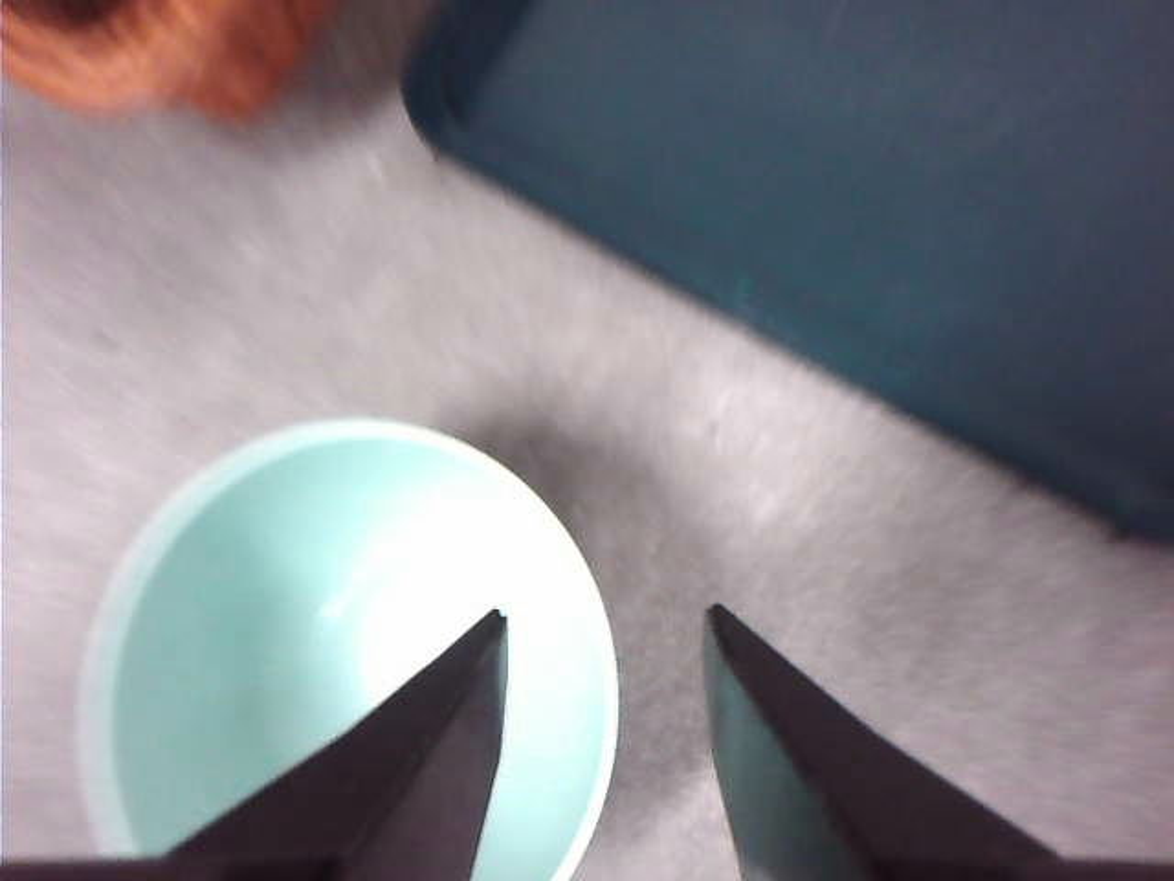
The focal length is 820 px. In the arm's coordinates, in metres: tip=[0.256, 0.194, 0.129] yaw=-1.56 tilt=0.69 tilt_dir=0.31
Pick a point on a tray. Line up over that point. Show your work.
Tray: pixel (826, 219)
Where the gripper would land: (692, 657)
Gap right in the picture ~ 0.040 m
Gap up in the picture ~ 0.119 m
Picture right, in the arm's axes = (cos(yaw), sin(yaw)) = (cos(-1.56), sin(-1.56)) = (0.011, -1.000)
Picture up, in the arm's axes = (-sin(yaw), cos(yaw)) = (1.000, 0.011)
Move = gap right * picture right + gap up * picture up = 0.040 * (0.011, -1.000) + 0.119 * (1.000, 0.011) = (0.119, -0.039) m
Goal = tip + move = (0.256, 0.194) + (0.119, -0.039) = (0.375, 0.155) m
Length of the move = sqrt(0.119**2 + (-0.039)**2) = 0.125 m
Lined up before moving (within 0.02 m)? 0.125 >= 0.02, so no
